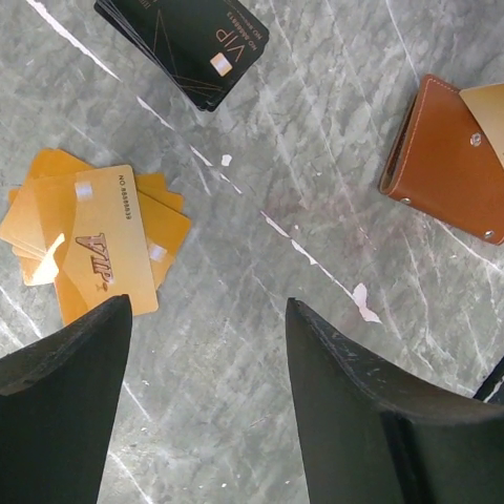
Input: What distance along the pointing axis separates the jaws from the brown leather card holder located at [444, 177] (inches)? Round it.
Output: Roughly 6 inches.
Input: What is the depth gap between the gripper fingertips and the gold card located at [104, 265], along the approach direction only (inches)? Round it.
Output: 3 inches forward.
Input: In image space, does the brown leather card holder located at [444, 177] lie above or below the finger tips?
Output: In the picture, the brown leather card holder located at [444, 177] is above the finger tips.
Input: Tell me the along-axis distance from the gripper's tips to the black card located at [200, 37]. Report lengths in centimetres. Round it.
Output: Approx. 17 centimetres.
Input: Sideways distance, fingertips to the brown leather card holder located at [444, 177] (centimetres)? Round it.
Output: About 15 centimetres to the right, I think.
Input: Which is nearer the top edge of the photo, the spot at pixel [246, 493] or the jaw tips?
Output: The jaw tips are nearer the top of the photo than the spot at pixel [246, 493].
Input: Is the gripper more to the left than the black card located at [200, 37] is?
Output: no
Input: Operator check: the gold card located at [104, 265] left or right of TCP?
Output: I'm going with left.
